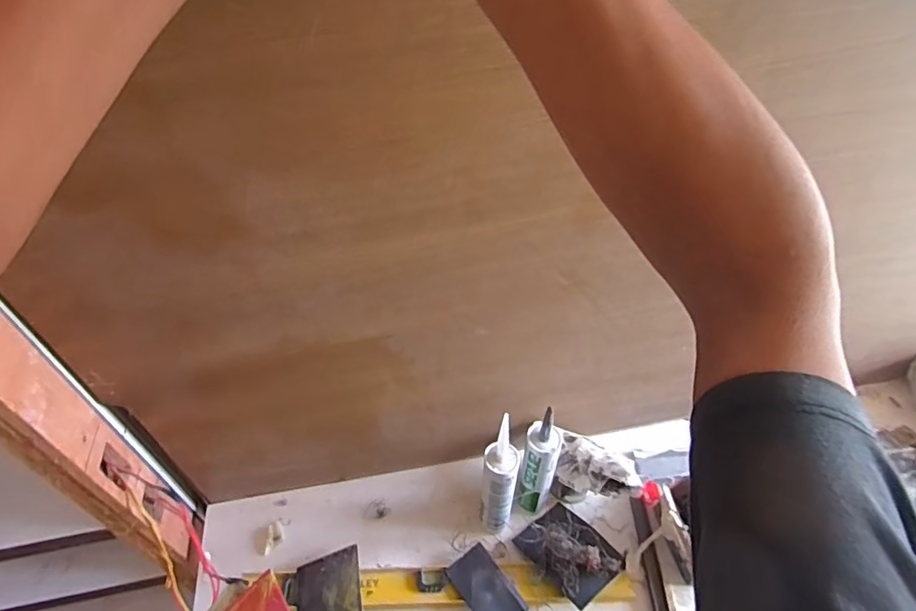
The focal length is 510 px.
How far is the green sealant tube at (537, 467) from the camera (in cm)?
78.1
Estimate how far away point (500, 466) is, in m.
0.726
